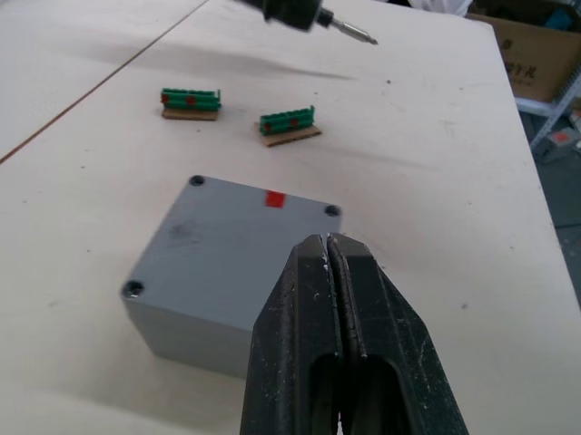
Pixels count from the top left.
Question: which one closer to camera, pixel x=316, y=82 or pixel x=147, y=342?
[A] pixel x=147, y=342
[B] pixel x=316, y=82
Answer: A

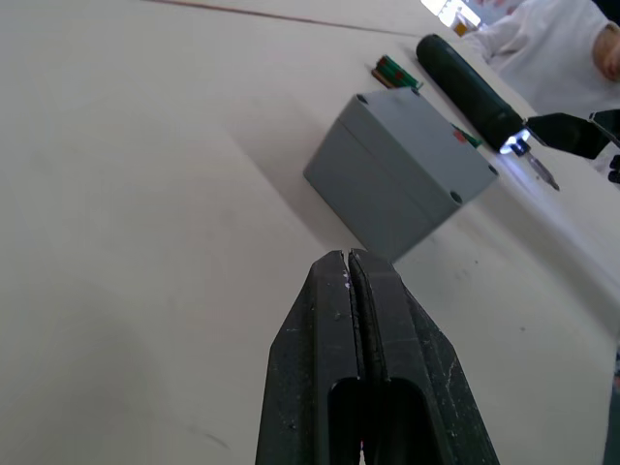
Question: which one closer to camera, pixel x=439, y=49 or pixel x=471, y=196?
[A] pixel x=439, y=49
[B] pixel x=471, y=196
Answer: B

